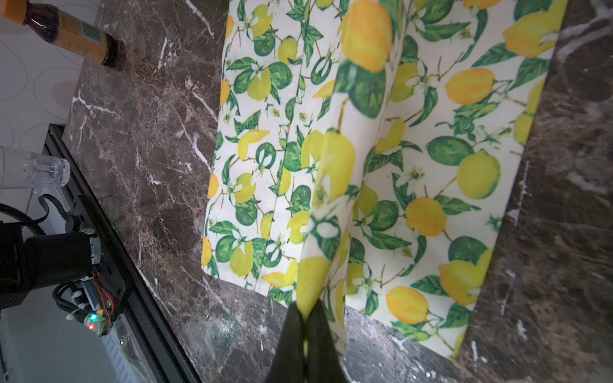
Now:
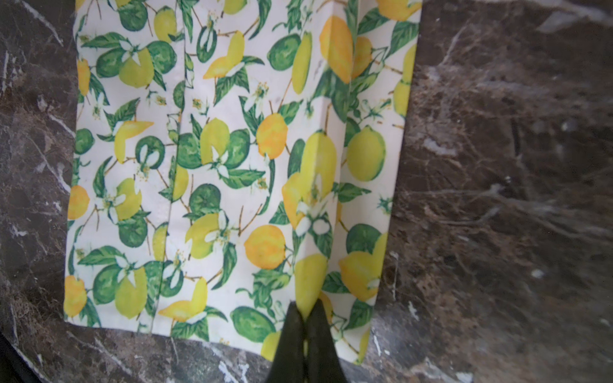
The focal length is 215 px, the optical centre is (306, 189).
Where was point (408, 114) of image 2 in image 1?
[553, 145]
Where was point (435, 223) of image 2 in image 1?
[565, 254]
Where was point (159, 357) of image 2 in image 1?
[256, 306]
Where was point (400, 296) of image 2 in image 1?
[510, 313]
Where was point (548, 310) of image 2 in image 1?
out of view
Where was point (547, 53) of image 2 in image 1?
out of view
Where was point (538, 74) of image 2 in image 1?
out of view
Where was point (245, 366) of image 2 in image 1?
hidden
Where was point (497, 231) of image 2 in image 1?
out of view
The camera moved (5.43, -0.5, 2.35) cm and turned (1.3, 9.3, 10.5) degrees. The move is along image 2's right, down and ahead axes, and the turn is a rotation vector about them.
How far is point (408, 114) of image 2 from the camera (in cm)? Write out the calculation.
Same point in image 1: (553, 145)
Lens distortion: small
Corrected for the turn = (553, 145) rotated by (-1.3, -9.3, -10.5) degrees = (474, 121)
Shift in x = 474 - 408 = 66 px
Pixels from centre = 474 - 306 = 168 px
Depth = (focal length · move right - pixels from centre · move ahead) / shift = (215 · 5.43 - 168 · 2.35) / 66 = (1167.45 - 394.8) / 66 = 772.65 / 66 = 11.7 cm
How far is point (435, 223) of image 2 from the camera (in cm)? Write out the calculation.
Same point in image 1: (565, 254)
Lens distortion: small
Corrected for the turn = (565, 254) rotated by (-1.3, -9.3, -10.5) degrees = (500, 211)
Shift in x = 500 - 435 = 65 px
Pixels from centre = 500 - 306 = 194 px
Depth = (focal length · move right - pixels from centre · move ahead) / shift = (215 · 5.43 - 194 · 2.35) / 65 = (1167.45 - 455.9) / 65 = 711.55 / 65 = 10.9 cm
